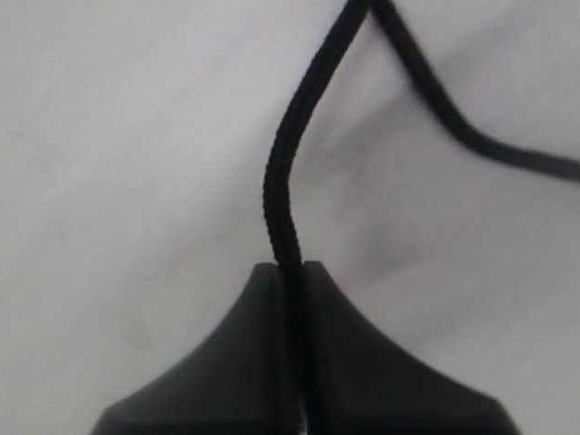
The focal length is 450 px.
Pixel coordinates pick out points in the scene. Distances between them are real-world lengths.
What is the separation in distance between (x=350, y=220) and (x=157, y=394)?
123 millimetres

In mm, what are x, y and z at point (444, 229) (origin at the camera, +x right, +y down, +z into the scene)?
(57, 4, 170)

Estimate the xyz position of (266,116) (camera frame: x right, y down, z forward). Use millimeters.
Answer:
(-9, -38, 167)

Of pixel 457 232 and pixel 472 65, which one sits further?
pixel 457 232

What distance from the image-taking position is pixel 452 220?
16.8 centimetres

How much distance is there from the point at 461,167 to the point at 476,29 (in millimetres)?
45

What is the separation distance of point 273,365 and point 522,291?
135 mm

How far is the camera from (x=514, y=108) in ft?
0.488

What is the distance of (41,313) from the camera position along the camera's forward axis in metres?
0.231

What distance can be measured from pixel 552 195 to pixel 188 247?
142 millimetres

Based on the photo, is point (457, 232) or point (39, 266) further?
point (39, 266)

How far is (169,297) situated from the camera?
210 mm

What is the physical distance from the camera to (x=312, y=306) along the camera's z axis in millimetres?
92

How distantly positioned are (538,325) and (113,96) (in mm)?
186

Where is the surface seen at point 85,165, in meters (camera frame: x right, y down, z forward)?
(-0.087, -0.022, 0.192)

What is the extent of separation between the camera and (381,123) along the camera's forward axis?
0.160 meters

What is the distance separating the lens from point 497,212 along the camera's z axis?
6.43 inches

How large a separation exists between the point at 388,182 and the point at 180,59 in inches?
3.51

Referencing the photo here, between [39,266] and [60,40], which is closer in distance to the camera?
[60,40]

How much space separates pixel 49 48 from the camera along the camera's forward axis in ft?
0.574

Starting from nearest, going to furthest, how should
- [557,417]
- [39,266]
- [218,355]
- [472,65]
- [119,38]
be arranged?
1. [218,355]
2. [472,65]
3. [119,38]
4. [557,417]
5. [39,266]

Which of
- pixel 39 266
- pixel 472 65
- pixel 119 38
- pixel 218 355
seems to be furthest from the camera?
pixel 39 266

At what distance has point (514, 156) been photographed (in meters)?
0.154
